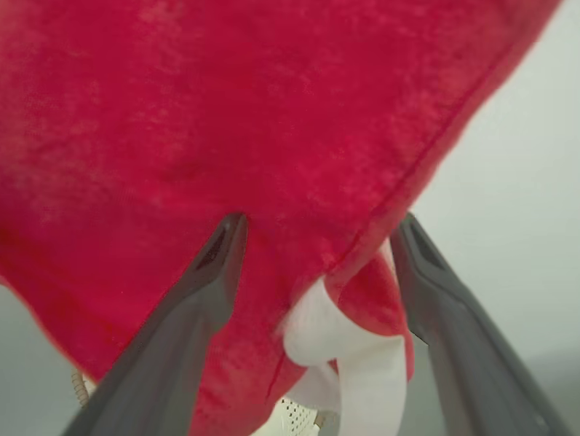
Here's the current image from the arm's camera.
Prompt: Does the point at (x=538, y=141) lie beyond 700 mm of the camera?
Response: no

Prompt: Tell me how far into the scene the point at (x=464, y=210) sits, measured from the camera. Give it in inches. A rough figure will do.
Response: I'd estimate 19 in.

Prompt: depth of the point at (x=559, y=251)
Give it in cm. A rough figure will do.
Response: Close to 42 cm.

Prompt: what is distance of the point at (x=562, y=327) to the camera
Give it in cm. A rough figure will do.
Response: The depth is 45 cm.

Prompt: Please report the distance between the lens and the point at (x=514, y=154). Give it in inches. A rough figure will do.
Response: Around 17 in.

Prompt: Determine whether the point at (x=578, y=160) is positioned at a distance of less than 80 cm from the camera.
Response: yes

